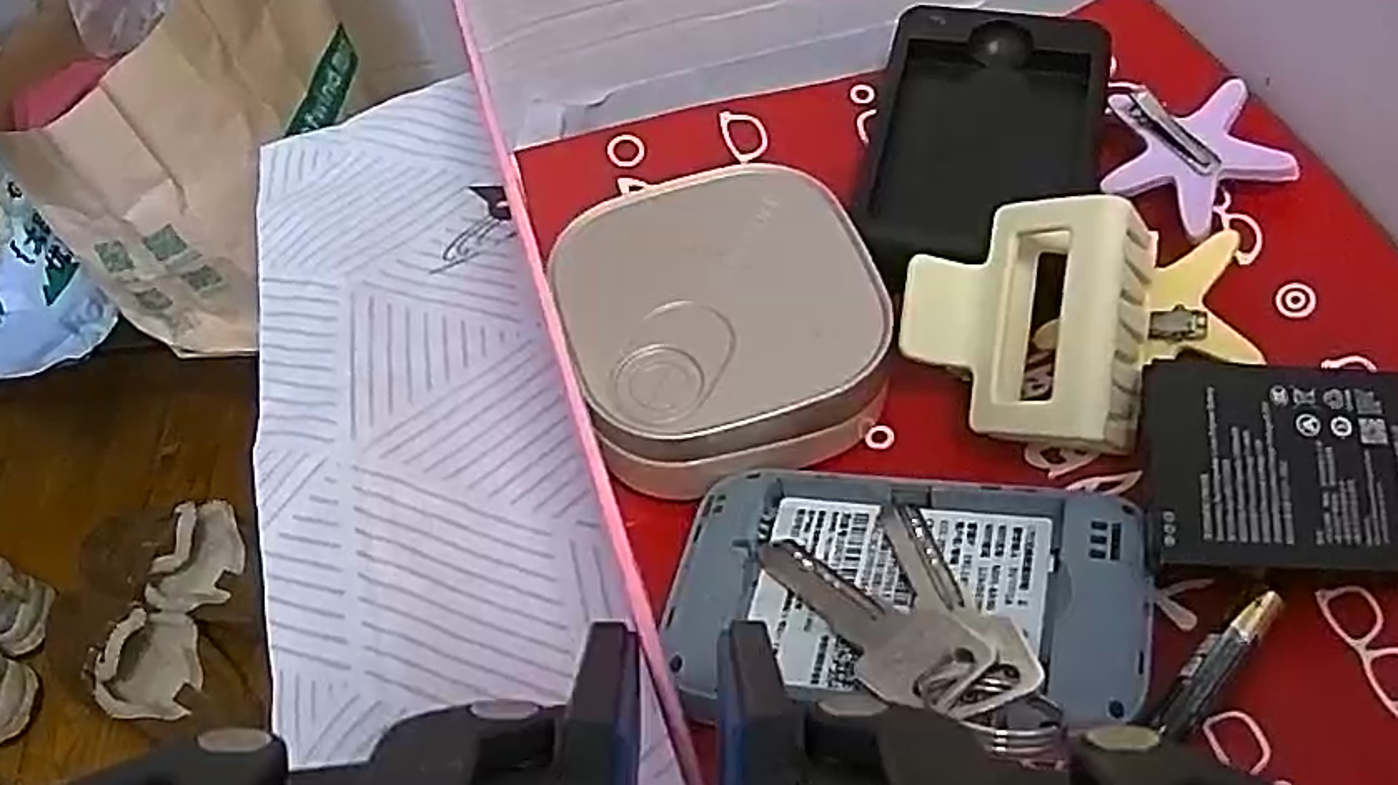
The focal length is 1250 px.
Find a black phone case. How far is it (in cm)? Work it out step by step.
Location: (989, 103)
Endpoints: (868, 143), (1098, 169)
Span in pixels = sqrt((1098 - 868)^2 + (169 - 143)^2) = 231 px
Actual span ≈ 6.0 cm
Depth = focal length * actual span / span in pixels = 1250 * 6.0 / 231 = 32.5 cm
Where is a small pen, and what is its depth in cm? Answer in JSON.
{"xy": [1212, 667], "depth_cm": 21.5}
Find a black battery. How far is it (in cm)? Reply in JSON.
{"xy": [1267, 471], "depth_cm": 23.5}
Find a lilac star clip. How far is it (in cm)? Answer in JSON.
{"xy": [1194, 157], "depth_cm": 29.2}
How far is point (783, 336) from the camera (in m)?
0.275
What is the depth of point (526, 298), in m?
0.330
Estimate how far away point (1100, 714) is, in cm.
21.6
